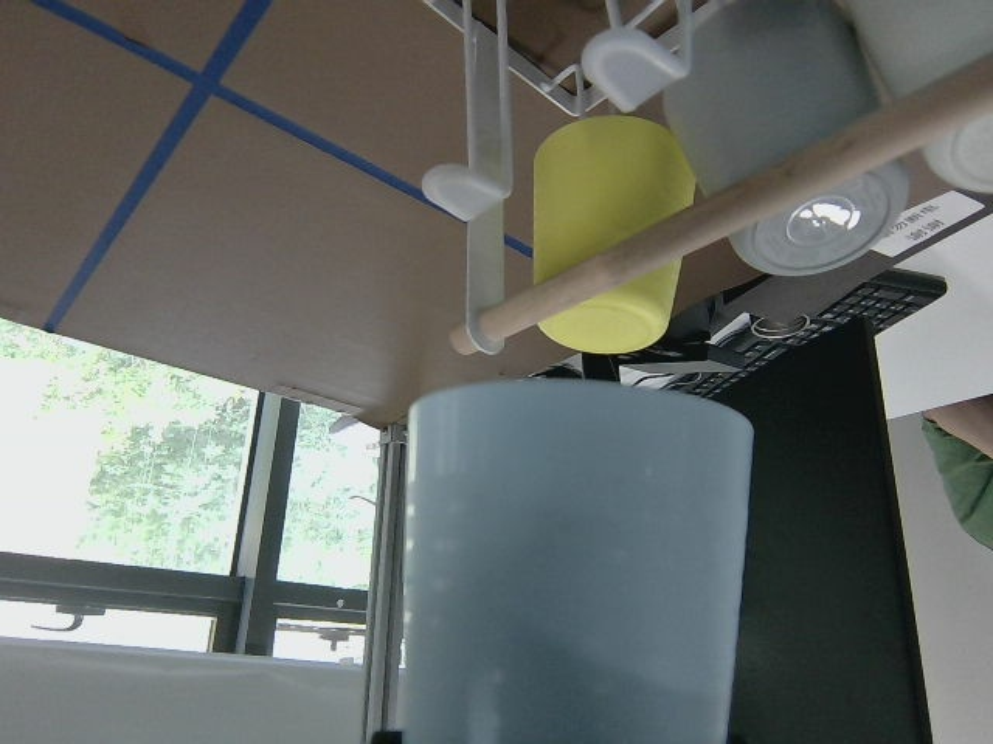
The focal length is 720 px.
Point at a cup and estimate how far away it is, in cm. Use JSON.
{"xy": [577, 510], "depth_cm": 10.4}
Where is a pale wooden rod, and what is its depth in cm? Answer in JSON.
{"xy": [956, 99], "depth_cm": 17.1}
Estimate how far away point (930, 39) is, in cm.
20.6
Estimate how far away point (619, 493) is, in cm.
10.5
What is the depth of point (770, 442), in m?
0.62
